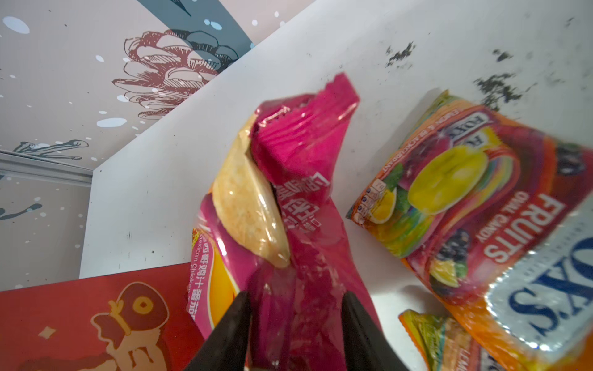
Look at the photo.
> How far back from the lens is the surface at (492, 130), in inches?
Its depth is about 5.5 in.
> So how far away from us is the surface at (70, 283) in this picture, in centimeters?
14.3 cm, roughly.
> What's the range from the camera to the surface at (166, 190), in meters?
Depth: 0.386 m.
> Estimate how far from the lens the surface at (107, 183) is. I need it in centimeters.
The camera is 52.6 cm from the surface at (107, 183).
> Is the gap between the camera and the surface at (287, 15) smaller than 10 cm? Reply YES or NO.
NO
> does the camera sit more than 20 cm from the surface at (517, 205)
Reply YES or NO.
NO
